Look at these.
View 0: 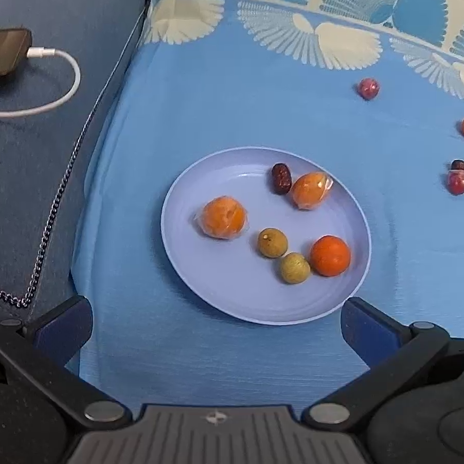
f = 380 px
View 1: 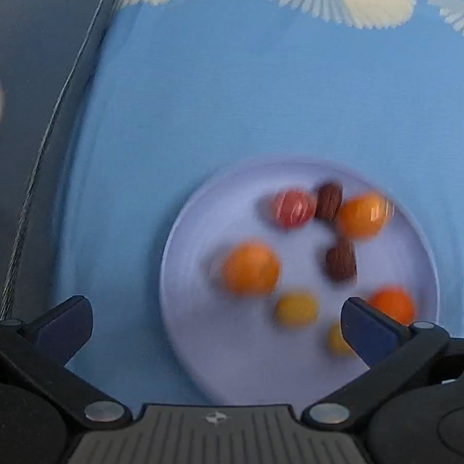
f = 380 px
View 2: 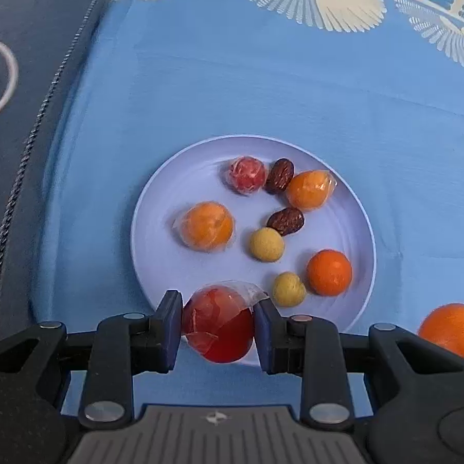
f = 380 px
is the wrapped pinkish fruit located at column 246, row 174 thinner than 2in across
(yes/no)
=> yes
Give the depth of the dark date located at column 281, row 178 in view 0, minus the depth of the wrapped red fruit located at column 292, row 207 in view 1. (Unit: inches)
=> 4.7in
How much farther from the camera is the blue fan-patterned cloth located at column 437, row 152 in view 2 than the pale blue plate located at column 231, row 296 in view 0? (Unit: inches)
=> 3.1in
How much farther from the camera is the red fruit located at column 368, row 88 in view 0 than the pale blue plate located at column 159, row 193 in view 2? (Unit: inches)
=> 8.1in
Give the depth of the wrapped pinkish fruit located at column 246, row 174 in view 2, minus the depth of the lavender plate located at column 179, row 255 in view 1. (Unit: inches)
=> 2.6in
